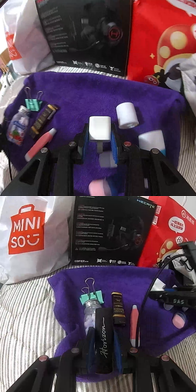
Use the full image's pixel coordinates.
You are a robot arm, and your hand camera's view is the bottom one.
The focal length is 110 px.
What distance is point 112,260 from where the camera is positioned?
0.306 m

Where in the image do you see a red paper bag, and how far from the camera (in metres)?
[170,231], 0.217 metres

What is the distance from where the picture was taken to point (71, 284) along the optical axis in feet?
0.700

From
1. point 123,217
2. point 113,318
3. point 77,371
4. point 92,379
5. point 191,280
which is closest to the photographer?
point 77,371

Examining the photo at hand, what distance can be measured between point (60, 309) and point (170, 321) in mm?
231

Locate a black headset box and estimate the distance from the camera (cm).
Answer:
[110,226], 22.9 cm

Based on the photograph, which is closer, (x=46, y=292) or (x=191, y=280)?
(x=46, y=292)

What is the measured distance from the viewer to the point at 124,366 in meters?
0.060

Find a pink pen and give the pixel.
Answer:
(134,323)

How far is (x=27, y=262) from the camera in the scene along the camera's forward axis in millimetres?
191

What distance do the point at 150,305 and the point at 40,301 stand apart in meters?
0.246

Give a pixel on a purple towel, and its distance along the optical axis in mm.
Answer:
[122, 279], 264 mm

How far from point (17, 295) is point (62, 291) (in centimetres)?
13.8

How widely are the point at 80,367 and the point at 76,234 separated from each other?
0.885 ft

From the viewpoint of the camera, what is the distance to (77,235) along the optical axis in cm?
23.7

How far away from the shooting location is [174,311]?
216 millimetres

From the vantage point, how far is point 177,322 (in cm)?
17.9

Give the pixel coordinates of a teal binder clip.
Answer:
(91, 296)

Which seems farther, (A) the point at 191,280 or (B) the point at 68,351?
(A) the point at 191,280

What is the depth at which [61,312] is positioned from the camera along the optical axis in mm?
148

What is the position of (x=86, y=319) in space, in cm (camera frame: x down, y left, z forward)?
(3.9, 1.9, 15.8)

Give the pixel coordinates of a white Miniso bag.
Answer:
(24, 231)

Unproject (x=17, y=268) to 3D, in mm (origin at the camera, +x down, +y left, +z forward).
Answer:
(-65, 189, 190)
